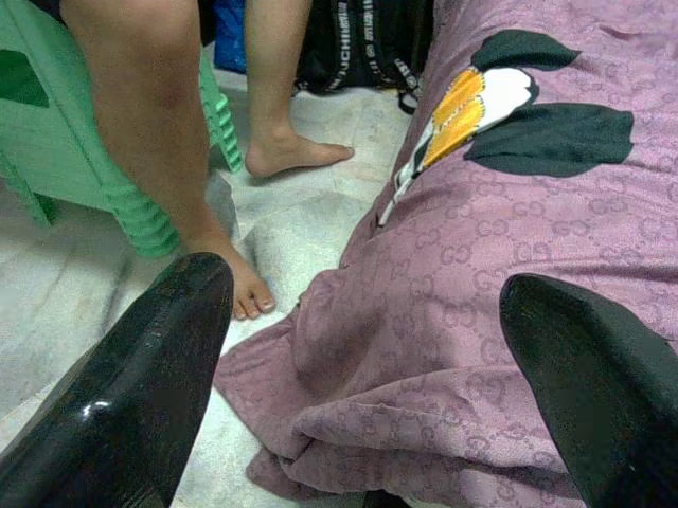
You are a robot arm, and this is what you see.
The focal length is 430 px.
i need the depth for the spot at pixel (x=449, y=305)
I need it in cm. approx. 20.2 cm
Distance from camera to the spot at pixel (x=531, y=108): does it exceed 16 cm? yes
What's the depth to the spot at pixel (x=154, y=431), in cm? approx. 6.5 cm
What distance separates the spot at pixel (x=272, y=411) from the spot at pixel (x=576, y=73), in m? approx. 0.519 m
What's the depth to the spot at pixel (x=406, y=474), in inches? approx. 8.4 in
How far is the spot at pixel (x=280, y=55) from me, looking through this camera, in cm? approx. 75.7 cm
